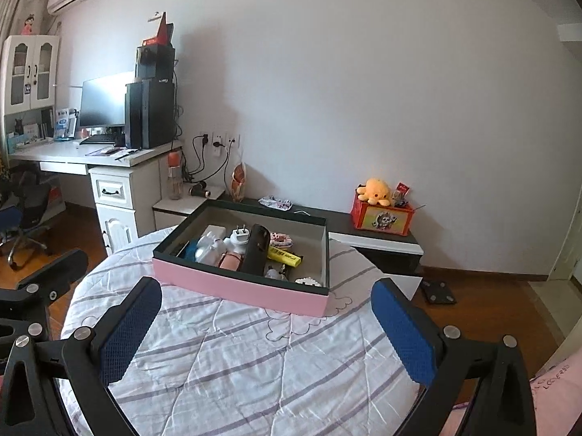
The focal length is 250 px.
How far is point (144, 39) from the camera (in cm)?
104.3
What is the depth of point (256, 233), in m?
0.45
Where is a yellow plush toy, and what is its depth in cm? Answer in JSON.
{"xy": [374, 193], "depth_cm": 122.5}
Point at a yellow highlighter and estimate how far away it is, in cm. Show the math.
Location: (274, 254)
Endpoints: (267, 251), (300, 263)
Apparent size = √((300 − 267)² + (263 − 251)²) = 35 px
Actual size ≈ 6.3 cm
Depth = focal length × actual size / apparent size = 250 × 6.3 / 35 = 45.0 cm
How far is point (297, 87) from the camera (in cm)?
126.4
